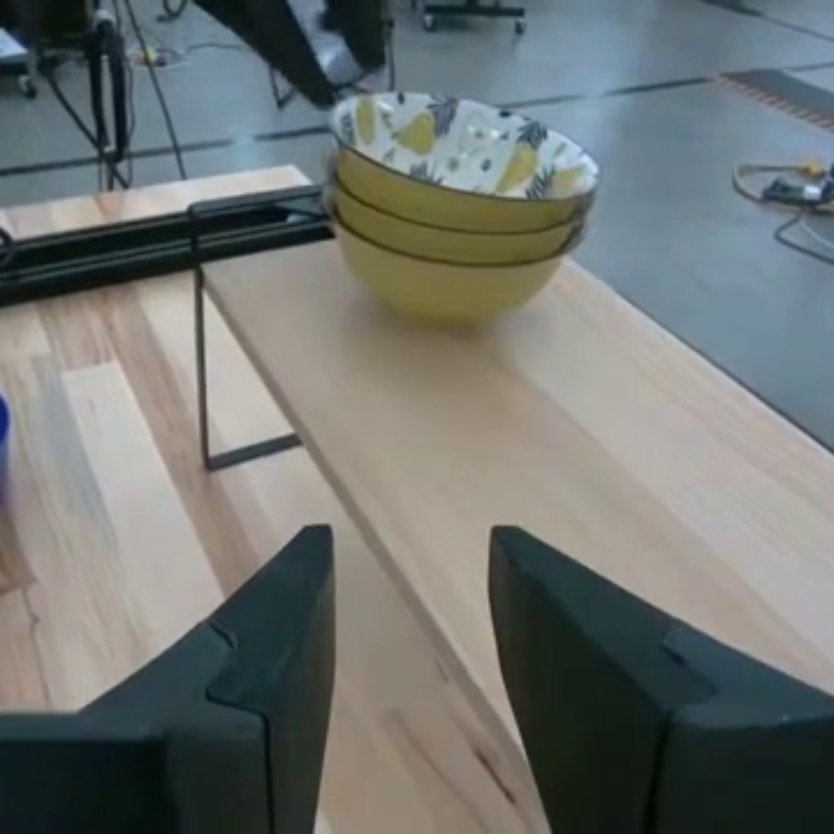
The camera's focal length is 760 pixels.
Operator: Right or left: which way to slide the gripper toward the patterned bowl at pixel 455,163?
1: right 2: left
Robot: 1
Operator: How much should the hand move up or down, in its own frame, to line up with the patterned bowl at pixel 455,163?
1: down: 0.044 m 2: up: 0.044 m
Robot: 2
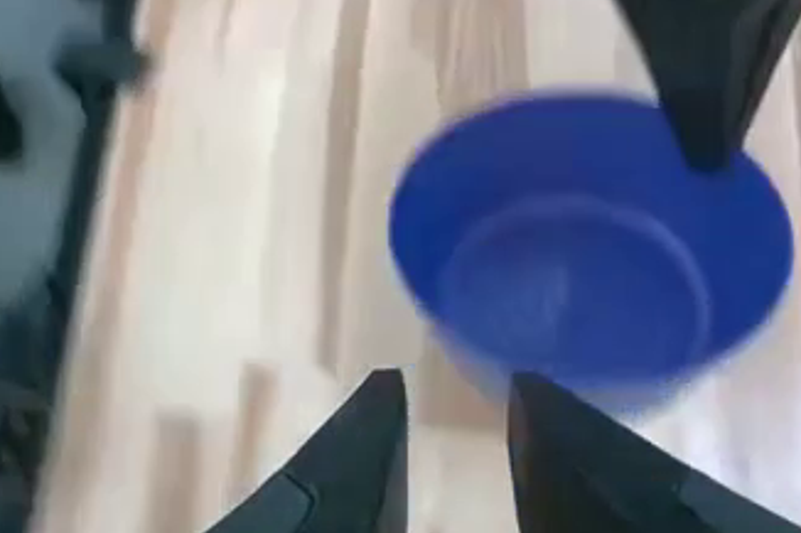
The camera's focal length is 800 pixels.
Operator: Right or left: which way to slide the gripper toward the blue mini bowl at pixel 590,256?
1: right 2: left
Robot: 1
